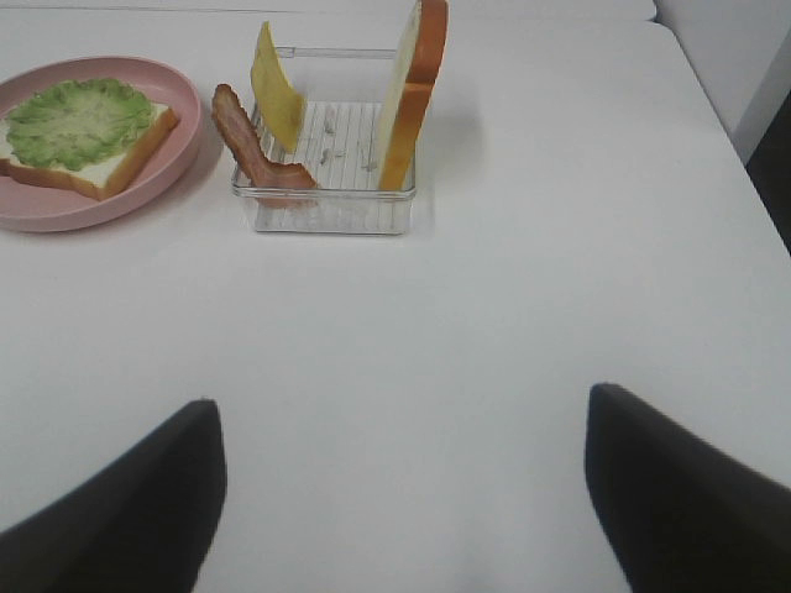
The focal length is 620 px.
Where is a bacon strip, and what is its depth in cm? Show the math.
Pixel: (235, 126)
Endpoints: (212, 104), (290, 188)
Span in pixels = √((290 − 212)² + (188 − 104)²) = 115 px
Real span ≈ 7.9 cm
Distance from the camera = focal length × real span / span in pixels = 620 × 7.9 / 115 = 42.6 cm
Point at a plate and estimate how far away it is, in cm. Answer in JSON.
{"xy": [33, 209], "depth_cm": 48.6}
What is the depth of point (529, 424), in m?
0.37
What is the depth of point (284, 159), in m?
0.53
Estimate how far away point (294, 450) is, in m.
0.36
